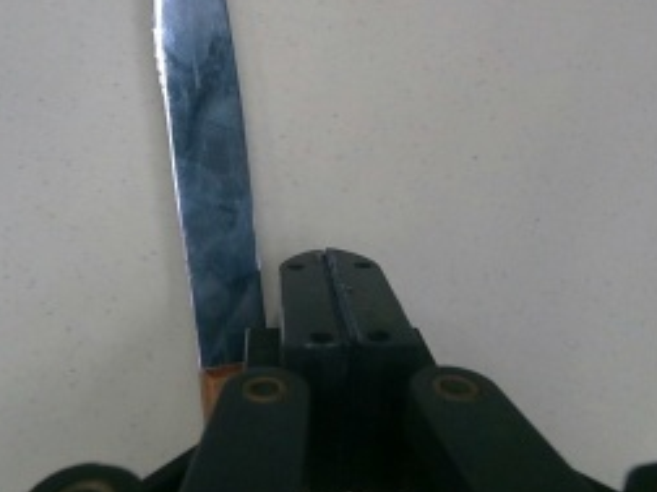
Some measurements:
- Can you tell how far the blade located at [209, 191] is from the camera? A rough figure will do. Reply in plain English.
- Roughly 11 cm from the viewpoint.
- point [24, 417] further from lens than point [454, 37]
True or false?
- False
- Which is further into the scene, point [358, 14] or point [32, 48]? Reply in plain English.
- That's point [358, 14].
